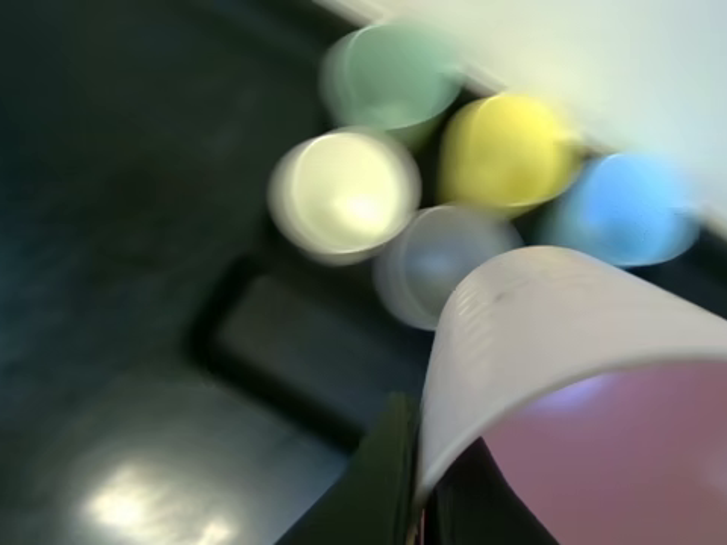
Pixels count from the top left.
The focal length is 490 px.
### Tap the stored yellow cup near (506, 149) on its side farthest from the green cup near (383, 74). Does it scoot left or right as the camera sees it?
left

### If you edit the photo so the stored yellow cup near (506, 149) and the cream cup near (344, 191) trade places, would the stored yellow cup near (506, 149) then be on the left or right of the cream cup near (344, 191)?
left

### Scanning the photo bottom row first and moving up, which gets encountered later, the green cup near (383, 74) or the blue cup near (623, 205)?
the green cup

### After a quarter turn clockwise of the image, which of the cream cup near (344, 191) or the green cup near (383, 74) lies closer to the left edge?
the cream cup

